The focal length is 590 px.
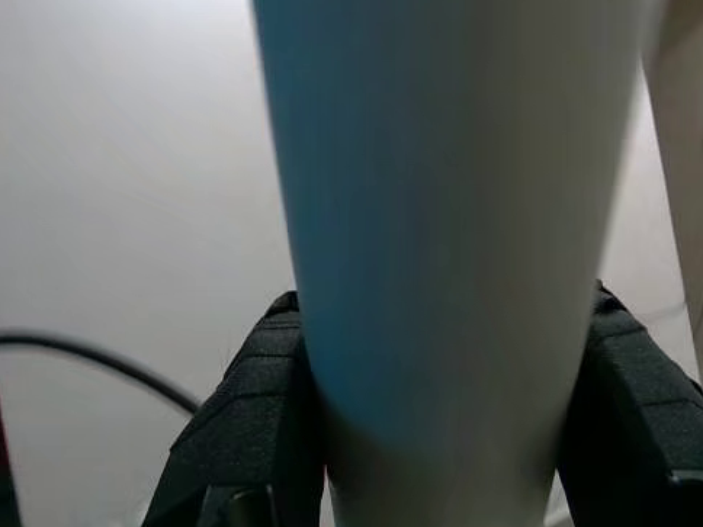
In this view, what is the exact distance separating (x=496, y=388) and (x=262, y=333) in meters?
0.03

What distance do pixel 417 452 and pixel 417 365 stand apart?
0.047ft

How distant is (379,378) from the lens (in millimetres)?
65

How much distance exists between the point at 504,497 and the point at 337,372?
0.096 feet

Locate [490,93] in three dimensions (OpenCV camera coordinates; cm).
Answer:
(1.3, -1.6, 5.5)

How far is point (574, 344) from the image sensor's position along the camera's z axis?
2.60 inches

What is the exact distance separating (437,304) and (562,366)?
0.02 metres

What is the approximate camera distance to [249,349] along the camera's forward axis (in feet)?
0.26

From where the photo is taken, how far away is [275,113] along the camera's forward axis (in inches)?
2.47

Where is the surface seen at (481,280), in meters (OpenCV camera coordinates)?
(0.013, 0.002, 0.059)

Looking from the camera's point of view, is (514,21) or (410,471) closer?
(514,21)

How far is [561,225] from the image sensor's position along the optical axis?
61mm

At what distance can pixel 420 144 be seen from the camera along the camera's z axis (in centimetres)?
5.8

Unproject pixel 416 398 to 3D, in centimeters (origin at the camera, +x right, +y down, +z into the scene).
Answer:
(0.7, 1.5, 6.5)

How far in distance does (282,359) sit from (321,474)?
2.0 centimetres

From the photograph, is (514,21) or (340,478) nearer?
(514,21)

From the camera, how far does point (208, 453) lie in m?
0.06

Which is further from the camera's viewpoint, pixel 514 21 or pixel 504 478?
pixel 504 478

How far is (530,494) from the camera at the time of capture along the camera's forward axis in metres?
0.08

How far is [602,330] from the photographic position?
0.08 metres

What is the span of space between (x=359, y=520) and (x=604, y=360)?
0.134 feet
